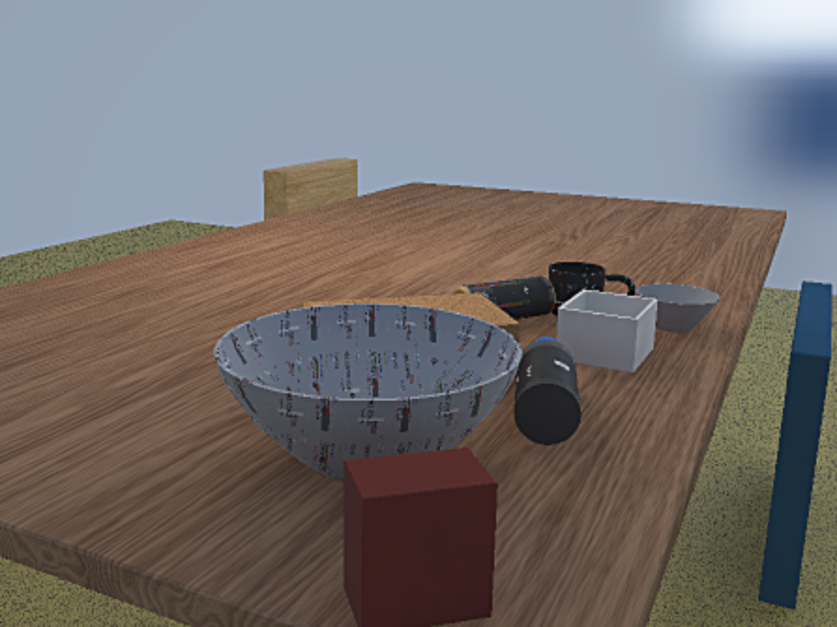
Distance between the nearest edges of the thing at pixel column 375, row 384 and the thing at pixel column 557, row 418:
3.3 centimeters
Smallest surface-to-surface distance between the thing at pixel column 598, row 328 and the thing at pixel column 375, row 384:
21.2 centimeters
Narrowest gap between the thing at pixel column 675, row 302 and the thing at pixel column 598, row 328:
4.8 centimeters
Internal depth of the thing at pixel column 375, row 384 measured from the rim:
9.9 centimeters
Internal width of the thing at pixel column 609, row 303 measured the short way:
8.1 centimeters
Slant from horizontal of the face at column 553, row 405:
90°
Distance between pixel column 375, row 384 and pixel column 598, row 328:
29.0 centimeters
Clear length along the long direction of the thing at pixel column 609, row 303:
9.1 centimeters
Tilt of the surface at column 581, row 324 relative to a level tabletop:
90°
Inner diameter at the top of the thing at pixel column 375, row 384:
24.2 centimeters
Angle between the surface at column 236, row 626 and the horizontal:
90°
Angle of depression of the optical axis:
16°
